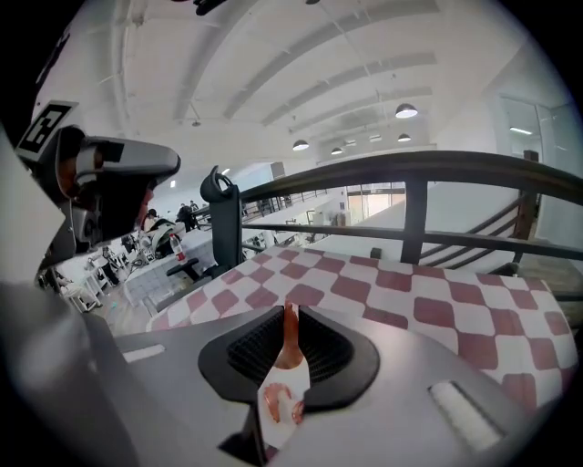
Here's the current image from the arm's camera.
Quick one: depth of the point at [291, 323]? Round it. 10 cm.
Estimate the distance from the camera to the point at [216, 291]. Round it. The camera is 38 cm from the point at [216, 291].
So how far is the point at [271, 132] from the point at [216, 291]? Round it. 556 cm
What distance separates the point at [271, 132] from the camera? Round it. Depth: 428 cm.
Estimate how far the point at [267, 187] lies from the point at [396, 124] in the physical scene. Round it. About 595 cm, straight-line.
Between the point at [396, 124] and the point at [212, 291], which is nearer the lens? Pretty sure it's the point at [212, 291].
How far is the point at [257, 134] from where the picture was taken? Round it. It's 401 cm away.
